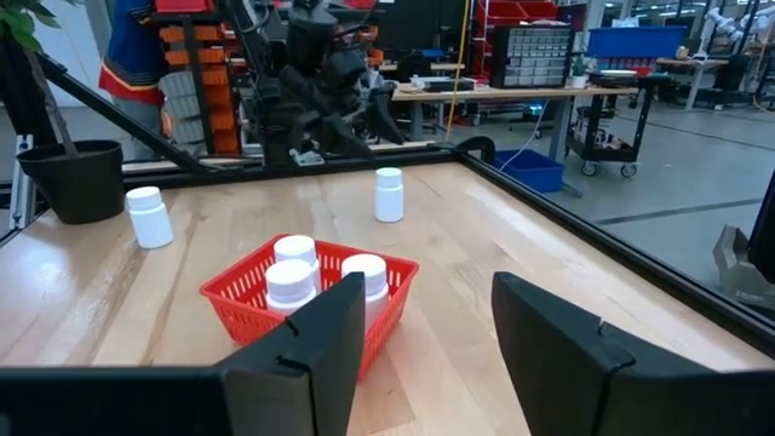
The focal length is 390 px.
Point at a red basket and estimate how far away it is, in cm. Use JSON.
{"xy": [224, 288], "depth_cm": 32.9}
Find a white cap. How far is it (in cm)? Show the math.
Location: (294, 247)
Endpoints: (274, 246), (315, 250)
Size in the image = sqrt((315 - 274)^2 + (250 - 246)^2) = 41 px
Physical size: about 3.6 cm
Distance = focal length * physical size / size in the image = 390 * 3.6 / 41 = 34.2 cm
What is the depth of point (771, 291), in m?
1.51
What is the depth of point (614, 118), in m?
3.52
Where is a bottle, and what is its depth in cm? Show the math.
Location: (149, 217)
Endpoints: (141, 188), (158, 247)
Size in the image = sqrt((158 - 141)^2 + (247 - 188)^2) = 61 px
Physical size: about 7.5 cm
Distance = focal length * physical size / size in the image = 390 * 7.5 / 61 = 48.0 cm
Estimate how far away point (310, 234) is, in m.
0.52
